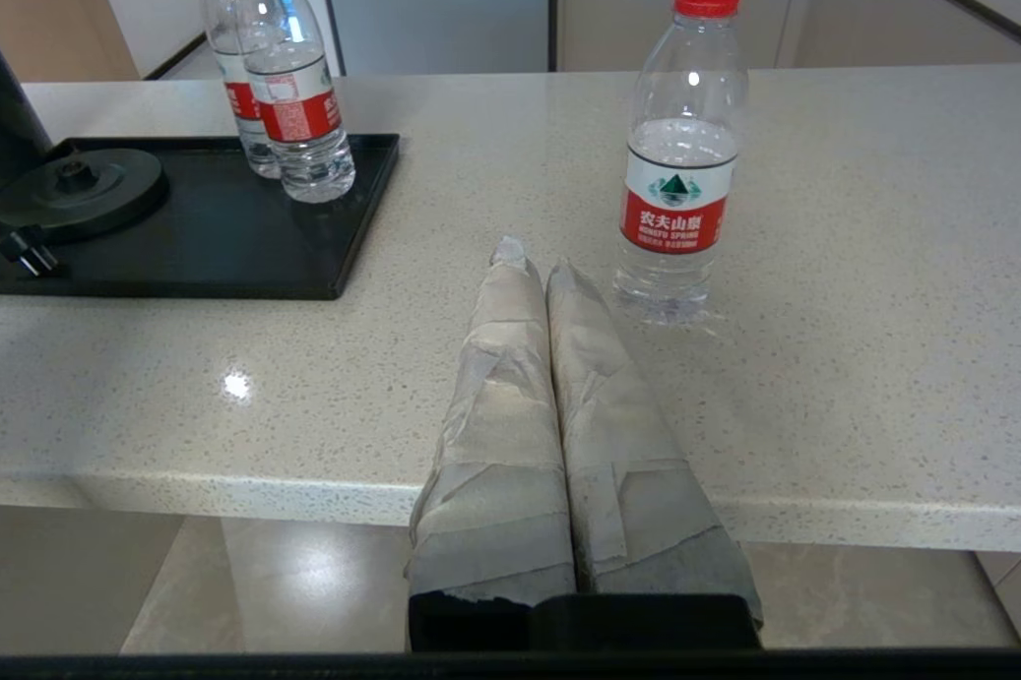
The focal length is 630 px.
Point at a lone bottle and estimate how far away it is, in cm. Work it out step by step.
Position in the image: (680, 157)
Edge pixels: (628, 138), (738, 153)
Span in the image = sqrt((738 - 628)^2 + (153 - 138)^2) = 111 px
True span ≈ 5.9 cm
Distance = focal length * true span / span in the image = 630 * 5.9 / 111 = 33.5 cm
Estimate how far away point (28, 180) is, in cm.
58.1
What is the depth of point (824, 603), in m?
1.130
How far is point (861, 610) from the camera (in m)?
1.118
